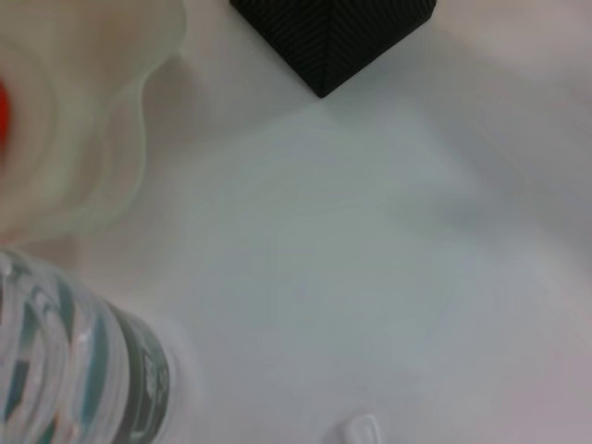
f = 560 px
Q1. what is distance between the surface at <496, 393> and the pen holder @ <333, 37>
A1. Best guess: 156mm.

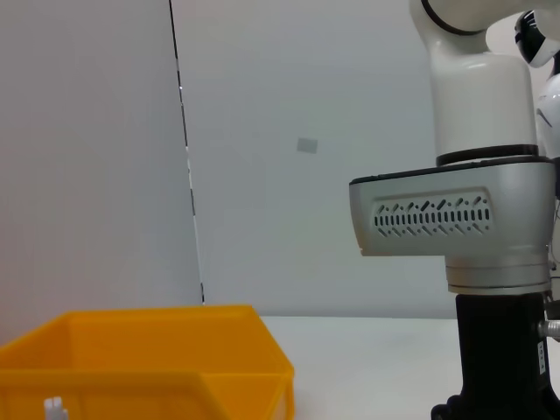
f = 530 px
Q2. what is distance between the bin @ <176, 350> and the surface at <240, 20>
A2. Best guess: 520mm.

